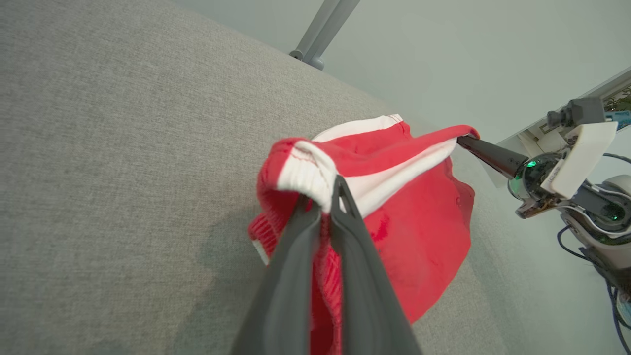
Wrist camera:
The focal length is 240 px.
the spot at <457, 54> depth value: 698 millimetres
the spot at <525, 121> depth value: 1021 millimetres
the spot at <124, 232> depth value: 120 millimetres
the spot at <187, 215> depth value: 140 millimetres
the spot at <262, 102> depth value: 226 millimetres
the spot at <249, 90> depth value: 225 millimetres
